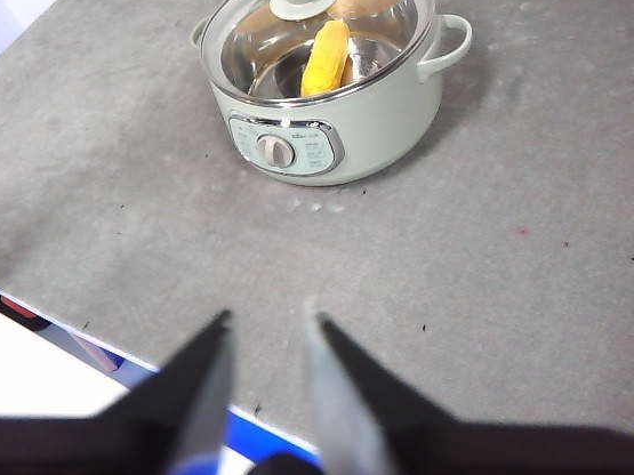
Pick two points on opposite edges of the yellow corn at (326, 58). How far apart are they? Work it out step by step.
Real size ~ 3.4 cm
Opposite edges: (310, 54), (344, 63)
Size in pixels = sqrt((344 - 310)**2 + (63 - 54)**2) = 35 px
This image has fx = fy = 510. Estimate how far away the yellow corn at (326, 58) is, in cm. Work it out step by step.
Depth = focal length * real size / size in pixels = 510 * 3.4 / 35 = 49.5 cm
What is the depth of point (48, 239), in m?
0.64
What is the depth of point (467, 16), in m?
0.66
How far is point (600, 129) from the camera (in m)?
0.52
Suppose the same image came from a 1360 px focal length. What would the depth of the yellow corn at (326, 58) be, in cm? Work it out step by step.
Depth = focal length * real size / size in pixels = 1360 * 3.4 / 35 = 132.1 cm
